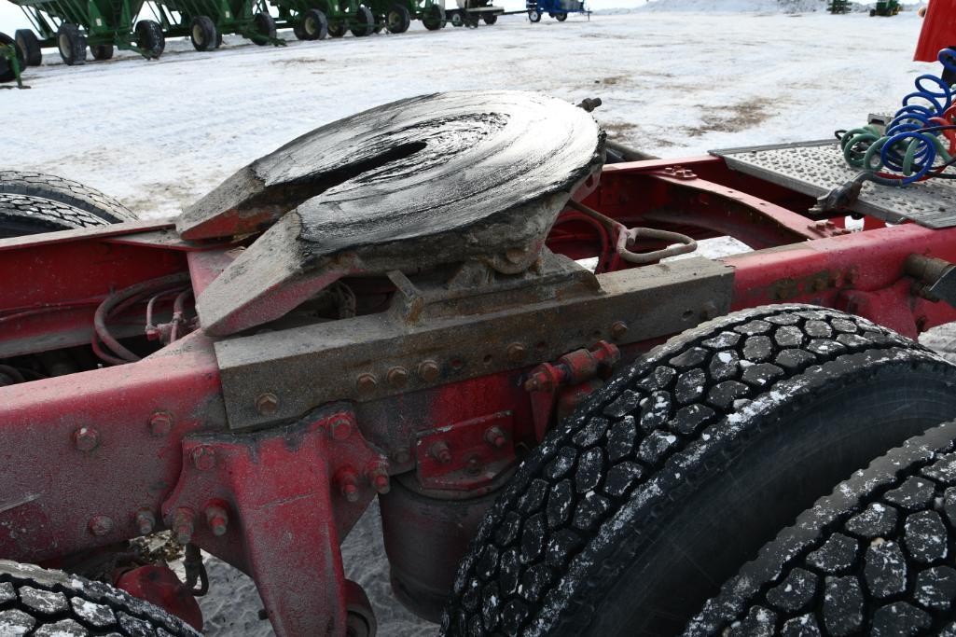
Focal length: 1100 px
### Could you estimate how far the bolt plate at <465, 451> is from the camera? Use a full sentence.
In camera coordinates, the bolt plate at <465, 451> has a depth of 1.91 m.

